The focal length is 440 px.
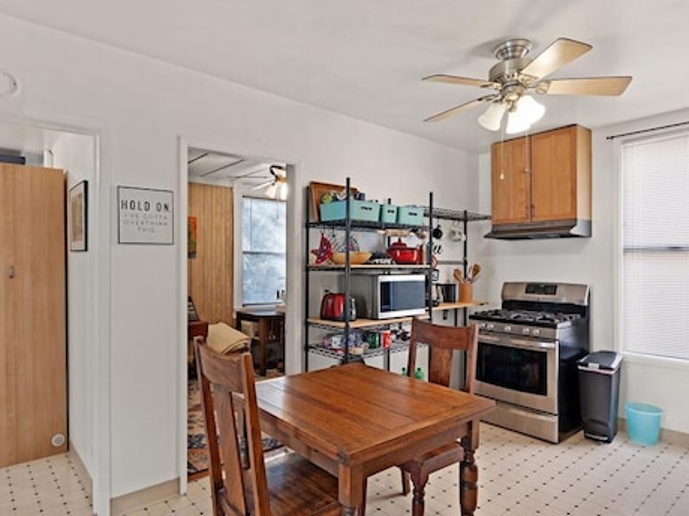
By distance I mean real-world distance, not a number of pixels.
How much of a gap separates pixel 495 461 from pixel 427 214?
205 centimetres

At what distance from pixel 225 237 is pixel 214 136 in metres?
3.23

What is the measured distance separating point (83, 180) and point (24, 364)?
1393mm

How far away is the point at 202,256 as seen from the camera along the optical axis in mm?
5633

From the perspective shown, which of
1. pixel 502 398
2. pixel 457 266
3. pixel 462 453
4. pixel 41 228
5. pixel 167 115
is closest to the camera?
pixel 462 453

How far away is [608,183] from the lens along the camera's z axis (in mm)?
3943

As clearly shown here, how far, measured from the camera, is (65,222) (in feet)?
10.4

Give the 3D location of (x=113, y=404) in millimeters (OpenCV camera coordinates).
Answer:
(-1288, 817, 2347)

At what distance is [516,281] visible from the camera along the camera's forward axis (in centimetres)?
449

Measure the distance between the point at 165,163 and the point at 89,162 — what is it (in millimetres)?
445

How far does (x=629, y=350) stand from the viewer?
382 centimetres

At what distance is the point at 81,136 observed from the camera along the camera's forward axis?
2678 millimetres

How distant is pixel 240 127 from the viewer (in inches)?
114

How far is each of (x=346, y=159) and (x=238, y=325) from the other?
310 cm

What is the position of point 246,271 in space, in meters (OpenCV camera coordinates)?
(-1.39, 0.20, 6.12)

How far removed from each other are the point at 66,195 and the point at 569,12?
3.32 m

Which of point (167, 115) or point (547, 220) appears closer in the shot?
point (167, 115)

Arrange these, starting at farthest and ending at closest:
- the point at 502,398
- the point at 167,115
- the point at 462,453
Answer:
the point at 502,398 > the point at 167,115 > the point at 462,453

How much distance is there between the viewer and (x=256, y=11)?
81.9 inches

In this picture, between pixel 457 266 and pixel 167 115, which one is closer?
pixel 167 115

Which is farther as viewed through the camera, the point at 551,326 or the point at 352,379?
the point at 551,326

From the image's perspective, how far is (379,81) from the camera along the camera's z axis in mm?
2890

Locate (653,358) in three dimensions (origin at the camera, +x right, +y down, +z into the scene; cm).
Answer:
(247, 81, 367)
